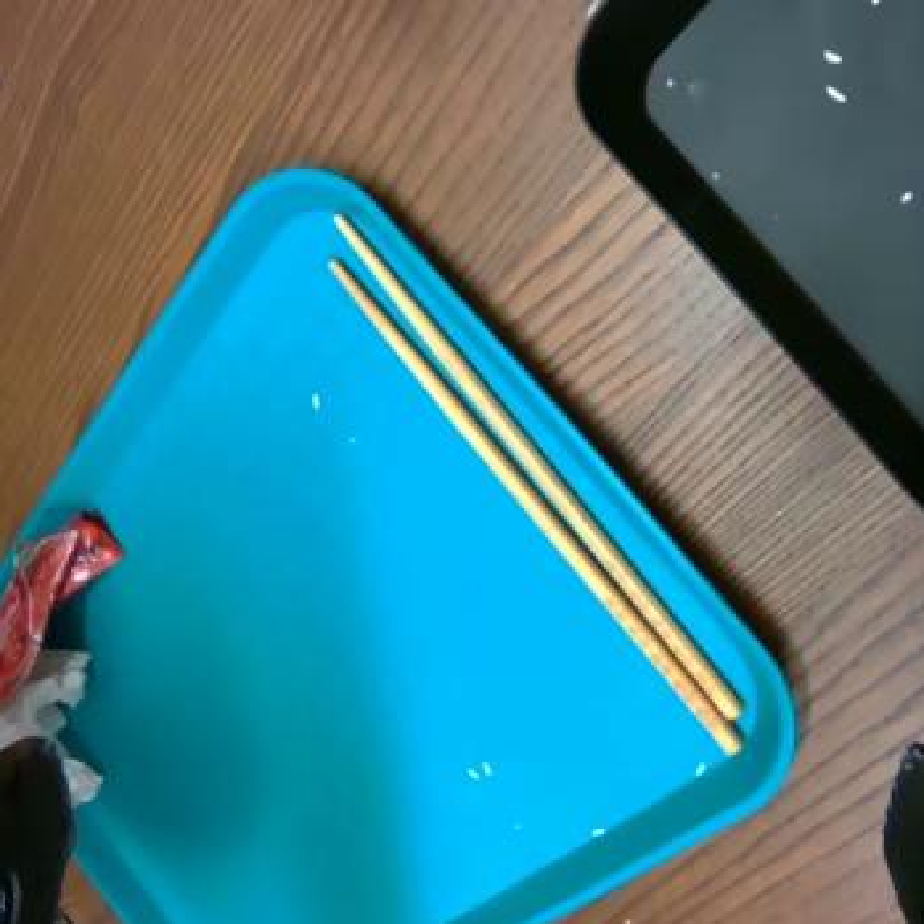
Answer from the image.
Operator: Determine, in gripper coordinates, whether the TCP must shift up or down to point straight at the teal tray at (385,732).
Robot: down
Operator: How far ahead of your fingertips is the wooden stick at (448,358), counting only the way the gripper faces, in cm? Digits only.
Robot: 24.6
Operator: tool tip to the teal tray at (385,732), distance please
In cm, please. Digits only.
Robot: 31.4
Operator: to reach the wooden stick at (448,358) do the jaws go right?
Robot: No
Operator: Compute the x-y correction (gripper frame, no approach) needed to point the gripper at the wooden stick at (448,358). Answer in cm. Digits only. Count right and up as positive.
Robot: -1.2, -2.6
